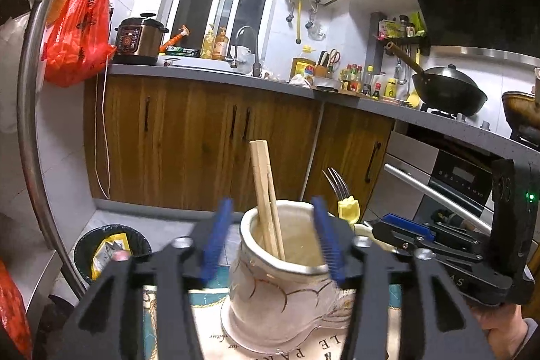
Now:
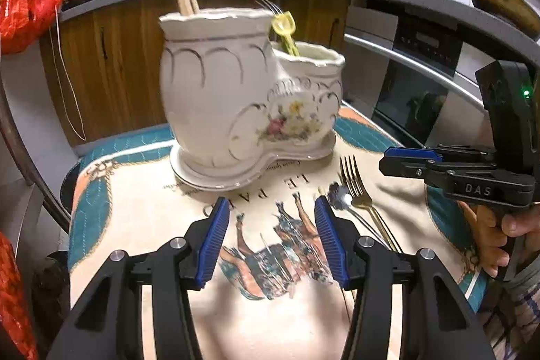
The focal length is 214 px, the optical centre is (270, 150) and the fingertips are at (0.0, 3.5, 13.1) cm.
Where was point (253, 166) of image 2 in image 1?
[297, 335]
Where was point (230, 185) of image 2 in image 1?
[275, 351]
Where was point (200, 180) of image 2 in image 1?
[249, 343]
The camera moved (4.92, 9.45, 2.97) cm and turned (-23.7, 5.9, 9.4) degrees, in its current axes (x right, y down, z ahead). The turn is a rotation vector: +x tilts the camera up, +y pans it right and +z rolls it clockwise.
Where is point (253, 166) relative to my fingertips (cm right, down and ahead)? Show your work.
Same point in image 1: (297, 335)
Lens distortion: too large to triangulate
Depth ≈ 19.5 cm
Right of the camera = (x - centre x) × depth / focal length = (253 - 270) × 19.5 / 214 = -1.5 cm
Down from the camera = (y - centre y) × depth / focal length = (166 - 150) × 19.5 / 214 = 1.5 cm
From the fingertips = (right, down, depth) - fingertips = (-1.5, 1.5, 19.5) - (0.0, 3.5, 13.1) = (-1.5, -2.0, 6.4) cm
Between the fingers? no
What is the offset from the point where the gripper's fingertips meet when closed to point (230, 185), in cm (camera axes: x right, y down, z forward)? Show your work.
Same point in image 1: (275, 351)
Lens distortion: too large to triangulate
Depth ≈ 17.9 cm
Right of the camera = (x - centre x) × depth / focal length = (230 - 270) × 17.9 / 214 = -3.3 cm
Down from the camera = (y - centre y) × depth / focal length = (185 - 150) × 17.9 / 214 = 2.9 cm
From the fingertips = (right, down, depth) - fingertips = (-3.3, 2.9, 17.9) - (0.0, 3.5, 13.1) = (-3.3, -0.6, 4.8) cm
Between the fingers? no
